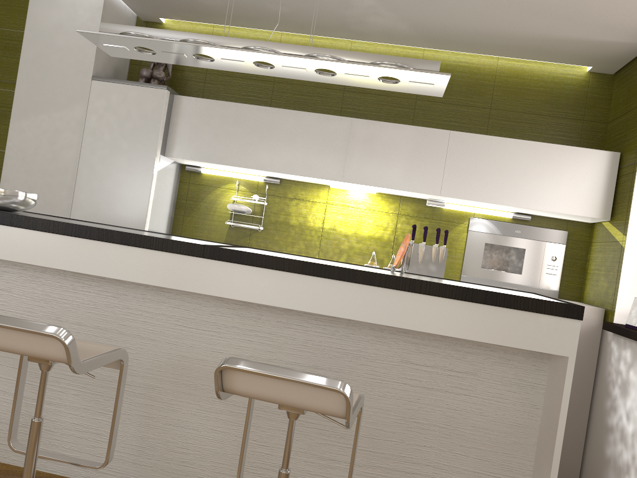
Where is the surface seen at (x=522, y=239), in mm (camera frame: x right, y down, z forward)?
(1411, 6, 3822)

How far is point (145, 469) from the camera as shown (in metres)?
2.44

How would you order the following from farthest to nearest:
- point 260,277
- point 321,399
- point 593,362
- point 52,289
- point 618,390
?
1. point 593,362
2. point 618,390
3. point 52,289
4. point 260,277
5. point 321,399

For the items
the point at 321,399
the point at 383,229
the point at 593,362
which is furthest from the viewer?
the point at 383,229

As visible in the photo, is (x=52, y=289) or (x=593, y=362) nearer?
(x=52, y=289)

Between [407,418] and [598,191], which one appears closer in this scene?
[407,418]

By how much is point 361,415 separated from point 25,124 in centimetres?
318

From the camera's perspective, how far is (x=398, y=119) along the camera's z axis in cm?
395

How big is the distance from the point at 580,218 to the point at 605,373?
99 centimetres

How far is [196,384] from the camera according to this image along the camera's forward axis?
95.2 inches

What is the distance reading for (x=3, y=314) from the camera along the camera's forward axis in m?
2.53

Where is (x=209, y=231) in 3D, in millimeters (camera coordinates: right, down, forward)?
(-809, -58, 4088)

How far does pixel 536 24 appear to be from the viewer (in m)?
3.22

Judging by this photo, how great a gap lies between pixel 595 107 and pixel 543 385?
93.3 inches

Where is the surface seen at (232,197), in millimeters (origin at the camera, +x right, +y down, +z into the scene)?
(-623, -299, 3992)

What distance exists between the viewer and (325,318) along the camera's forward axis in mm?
2361

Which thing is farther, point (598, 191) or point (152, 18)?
point (152, 18)

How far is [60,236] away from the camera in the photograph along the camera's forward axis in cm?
229

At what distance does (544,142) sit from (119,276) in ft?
8.81

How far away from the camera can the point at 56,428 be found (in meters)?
2.49

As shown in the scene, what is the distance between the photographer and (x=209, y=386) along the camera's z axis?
94.9 inches

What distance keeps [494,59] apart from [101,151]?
2781 millimetres

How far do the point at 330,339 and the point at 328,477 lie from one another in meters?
0.58
